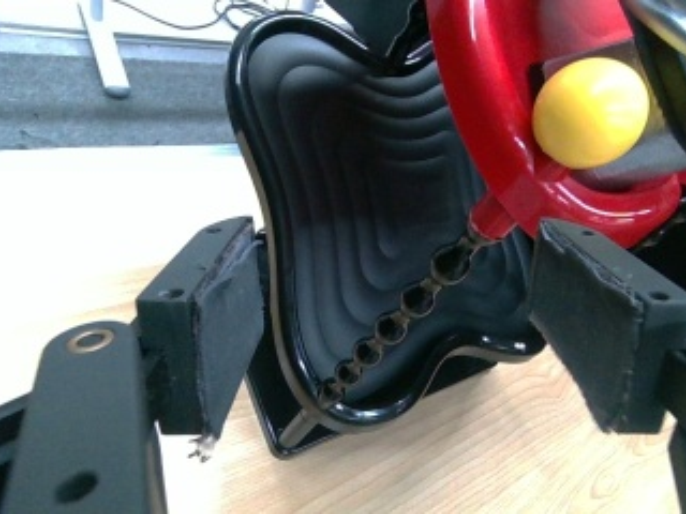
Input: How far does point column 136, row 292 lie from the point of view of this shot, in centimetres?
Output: 40.7
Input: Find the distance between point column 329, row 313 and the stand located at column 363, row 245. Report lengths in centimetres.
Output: 6.1
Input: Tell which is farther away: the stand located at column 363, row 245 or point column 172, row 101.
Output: point column 172, row 101
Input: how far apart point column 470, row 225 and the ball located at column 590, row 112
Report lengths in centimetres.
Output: 5.8
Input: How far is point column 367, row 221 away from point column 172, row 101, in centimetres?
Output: 136.1
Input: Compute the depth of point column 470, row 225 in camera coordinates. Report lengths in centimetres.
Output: 17.1
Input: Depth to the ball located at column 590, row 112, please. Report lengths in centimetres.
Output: 12.7
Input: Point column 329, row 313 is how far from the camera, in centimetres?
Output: 33.2
